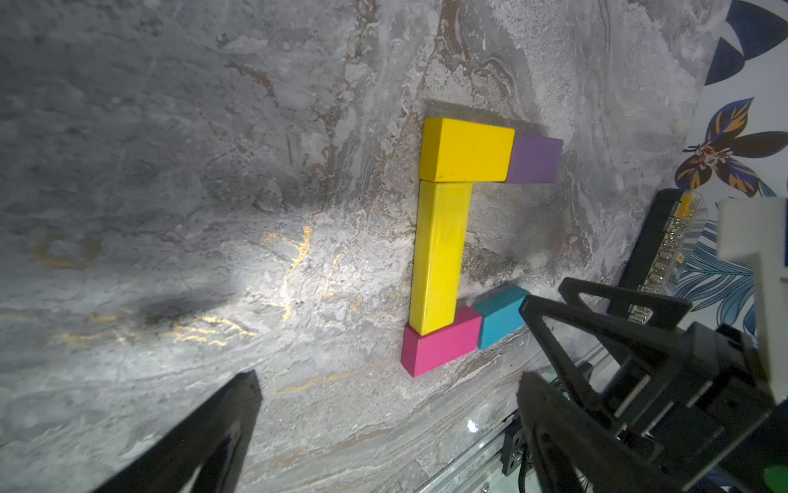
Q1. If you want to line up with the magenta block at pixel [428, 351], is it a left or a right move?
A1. right

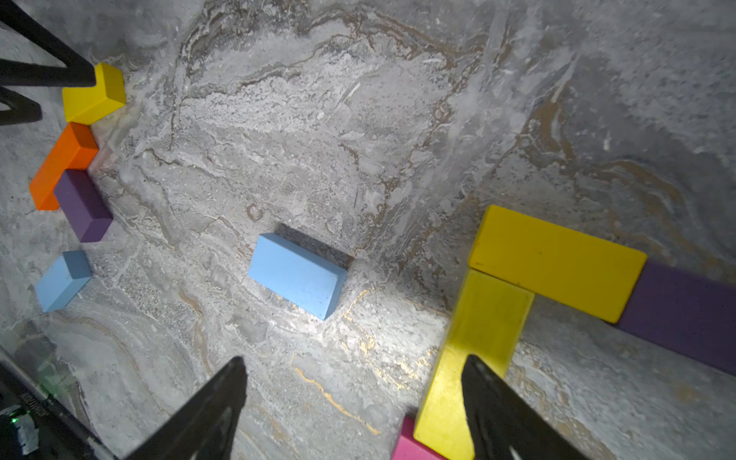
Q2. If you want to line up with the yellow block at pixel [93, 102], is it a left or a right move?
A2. left

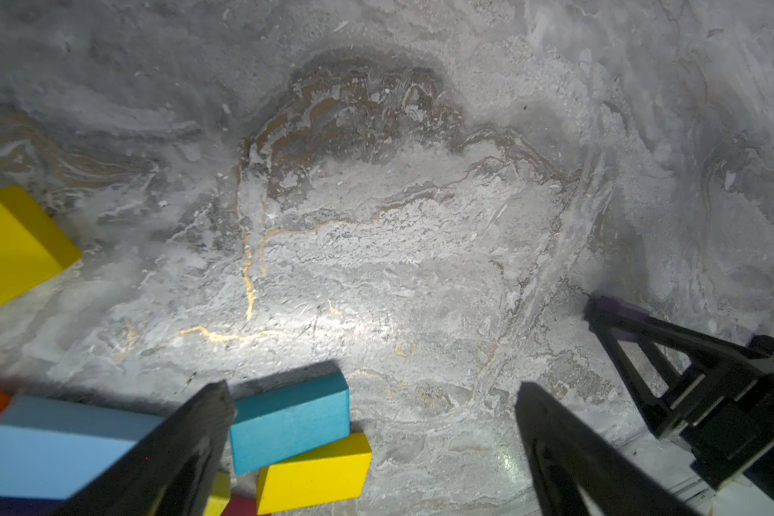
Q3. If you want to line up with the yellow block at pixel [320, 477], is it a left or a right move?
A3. left

